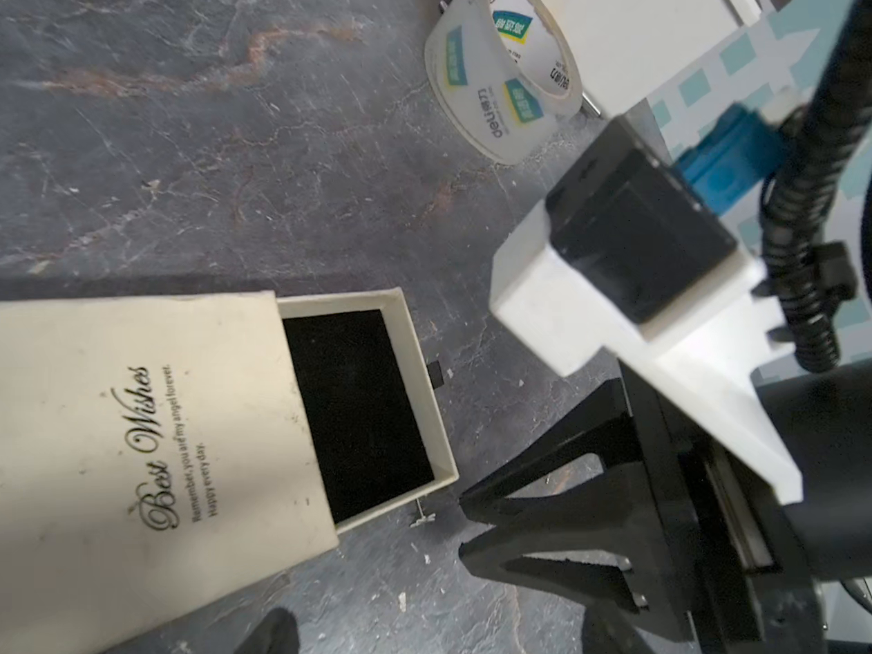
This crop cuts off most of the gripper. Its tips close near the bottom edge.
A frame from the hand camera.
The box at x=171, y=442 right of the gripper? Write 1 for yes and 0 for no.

0

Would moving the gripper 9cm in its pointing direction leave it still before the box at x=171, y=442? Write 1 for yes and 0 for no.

0

